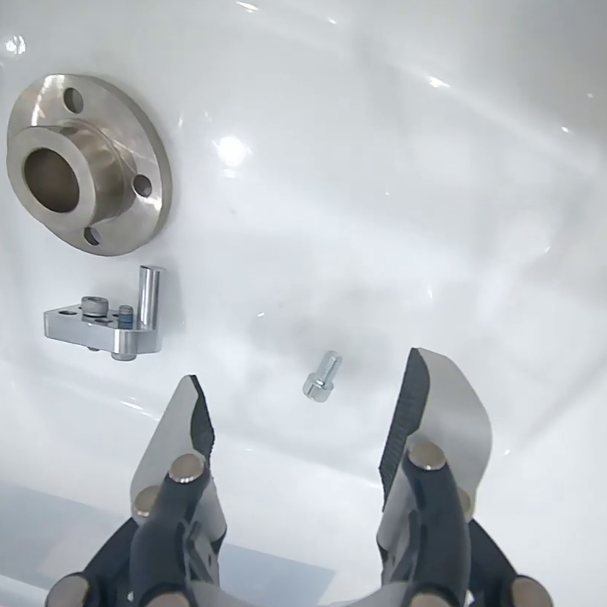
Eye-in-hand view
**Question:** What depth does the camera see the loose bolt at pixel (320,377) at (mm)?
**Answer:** 166mm.

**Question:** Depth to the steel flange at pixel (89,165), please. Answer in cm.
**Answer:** 10.7cm.

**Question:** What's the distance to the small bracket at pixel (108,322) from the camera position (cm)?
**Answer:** 15.0cm.

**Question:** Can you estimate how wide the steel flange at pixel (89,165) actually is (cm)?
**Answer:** 6.3cm.

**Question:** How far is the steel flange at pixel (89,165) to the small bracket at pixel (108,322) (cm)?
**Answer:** 6.5cm.

